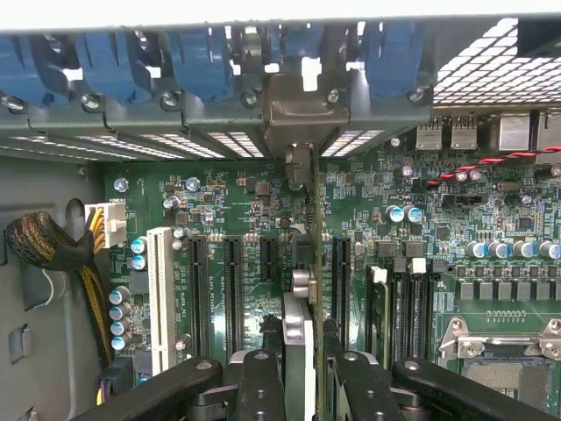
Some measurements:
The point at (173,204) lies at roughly 0.194 m from the camera.
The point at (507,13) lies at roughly 0.044 m from the camera.
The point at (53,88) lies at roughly 0.080 m from the camera.
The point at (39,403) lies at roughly 0.158 m from the camera.
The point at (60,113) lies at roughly 0.087 m from the camera.
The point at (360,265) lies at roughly 0.198 m from the camera.
